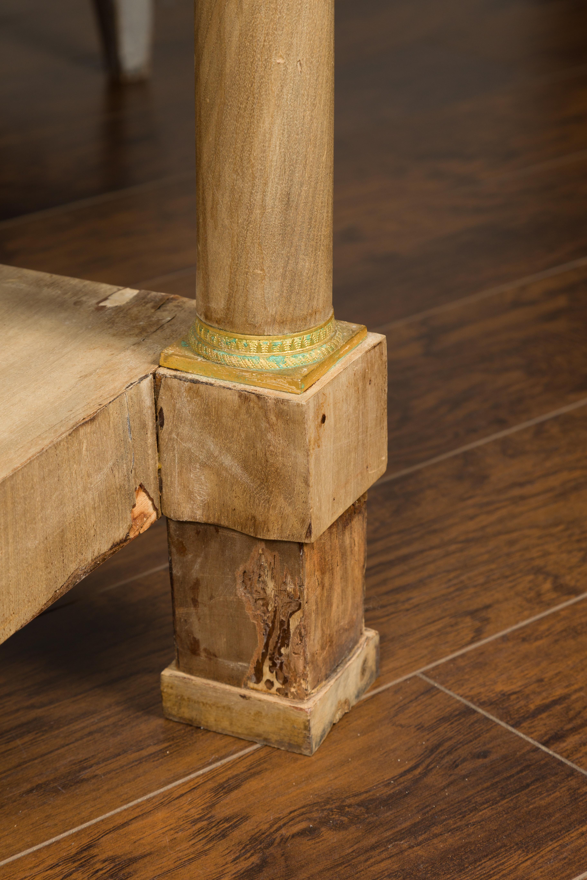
What gripper opening do I need for the square wooden block seen at [273, 448]? Answer in a sentence.
It's about 7.3 centimeters across.
Depth estimate for the lower base block seen at [270, 707], please. Answer in a sentence.
That's 91.7 centimeters.
Compute the depth of the square wooden block seen at [273, 448] in camera coordinates. Tell me briefly.
Roughly 84.1 centimeters from the viewpoint.
